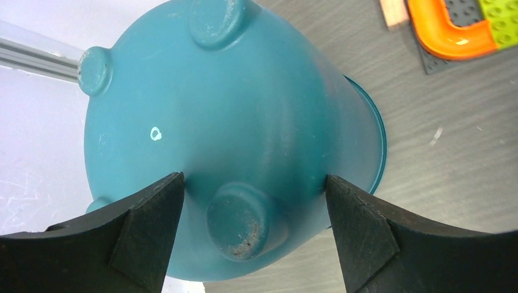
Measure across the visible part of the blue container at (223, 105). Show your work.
True size ~ 18.0 cm
Edge pixels: (142, 16), (290, 251)
Apparent size = sqrt((290 - 142)**2 + (251 - 16)**2) = 278 px
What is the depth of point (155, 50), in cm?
16.6
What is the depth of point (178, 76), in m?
0.15
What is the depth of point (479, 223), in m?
0.29
